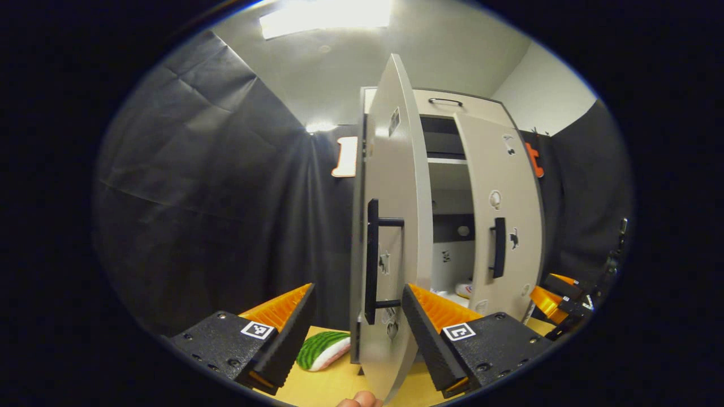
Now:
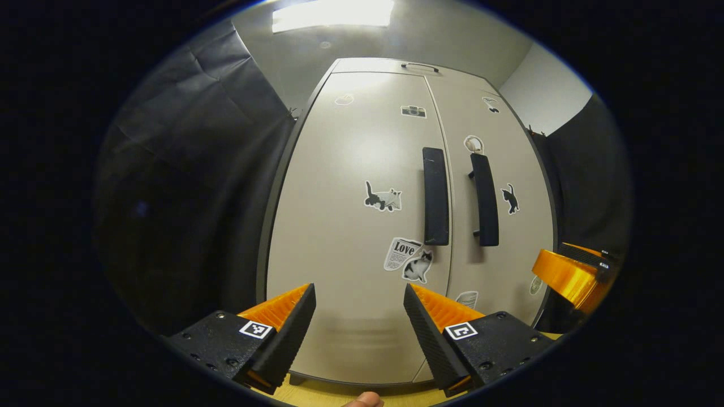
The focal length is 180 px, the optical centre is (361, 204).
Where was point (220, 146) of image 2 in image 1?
[251, 179]
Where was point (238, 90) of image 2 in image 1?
[254, 115]
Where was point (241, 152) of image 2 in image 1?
[272, 180]
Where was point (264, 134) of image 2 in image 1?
[289, 156]
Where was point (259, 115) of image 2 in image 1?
[281, 137]
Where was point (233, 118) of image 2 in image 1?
[256, 147]
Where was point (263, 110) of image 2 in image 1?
[283, 132]
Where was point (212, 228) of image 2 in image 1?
[258, 259]
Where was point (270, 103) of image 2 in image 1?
[288, 123]
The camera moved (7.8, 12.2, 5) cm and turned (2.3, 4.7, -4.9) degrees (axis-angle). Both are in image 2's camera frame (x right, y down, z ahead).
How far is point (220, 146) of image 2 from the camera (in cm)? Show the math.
Same point in image 1: (251, 179)
Lens distortion: too large to triangulate
Depth by eye ≈ 46.9 cm
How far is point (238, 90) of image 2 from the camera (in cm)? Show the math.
Same point in image 1: (254, 115)
Lens distortion: too large to triangulate
Depth by eye ≈ 45.7 cm
